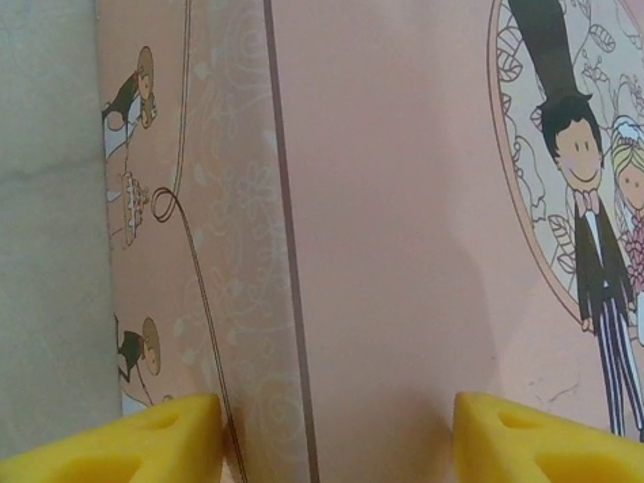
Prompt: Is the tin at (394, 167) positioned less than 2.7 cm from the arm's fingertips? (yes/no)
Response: No.

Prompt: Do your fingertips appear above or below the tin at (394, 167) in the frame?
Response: Below.

